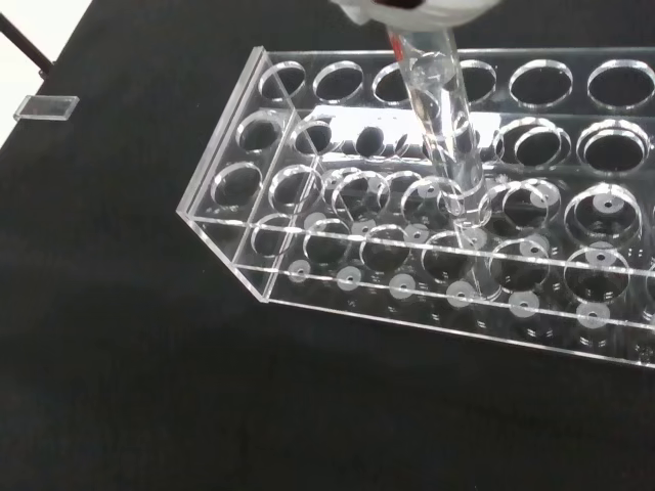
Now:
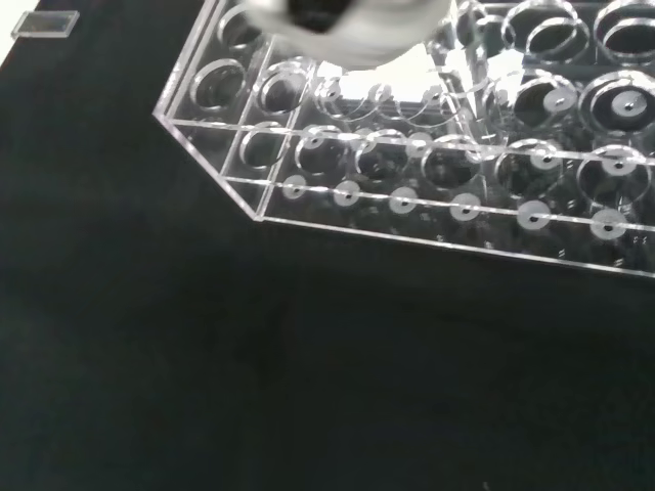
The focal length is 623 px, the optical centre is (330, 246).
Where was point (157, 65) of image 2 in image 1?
[169, 154]
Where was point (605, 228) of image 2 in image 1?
[590, 320]
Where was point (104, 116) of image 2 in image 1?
[118, 199]
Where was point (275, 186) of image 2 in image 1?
[281, 273]
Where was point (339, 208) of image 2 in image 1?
[340, 292]
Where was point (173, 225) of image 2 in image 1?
[182, 306]
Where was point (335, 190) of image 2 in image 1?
[338, 279]
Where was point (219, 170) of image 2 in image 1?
[231, 258]
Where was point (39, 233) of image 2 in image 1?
[52, 311]
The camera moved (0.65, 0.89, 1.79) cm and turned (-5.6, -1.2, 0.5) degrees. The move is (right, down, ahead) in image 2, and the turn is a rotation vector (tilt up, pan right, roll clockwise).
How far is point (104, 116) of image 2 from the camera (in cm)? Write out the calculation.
Match in image 1: (118, 199)
Lens distortion: small
Without the rotation = (118, 199) rotated by (5.6, 1.2, -0.5) degrees = (129, 139)
Disparity in x = 129 - 104 = 25 px
Pixels from centre = 129 - 330 = -201 px
Depth = (focal length * move right - pixels from centre * move ahead) / disparity = (623 * 0.65 - (-201) * 1.79) / 25 = (404.95 - (-359.79)) / 25 = 764.74 / 25 = 30.6 cm
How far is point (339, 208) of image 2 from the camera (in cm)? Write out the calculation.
Match in image 1: (340, 292)
Lens distortion: small
Without the rotation = (340, 292) rotated by (5.6, 1.2, -0.5) degrees = (353, 231)
Disparity in y = 231 - 208 = 23 px
Pixels from centre = 231 - 246 = -15 px
Depth = (focal length * move down - pixels from centre * move ahead) / disparity = (623 * 0.89 - (-15) * 1.79) / 23 = (554.47 - (-26.85)) / 23 = 581.32 / 23 = 25.3 cm
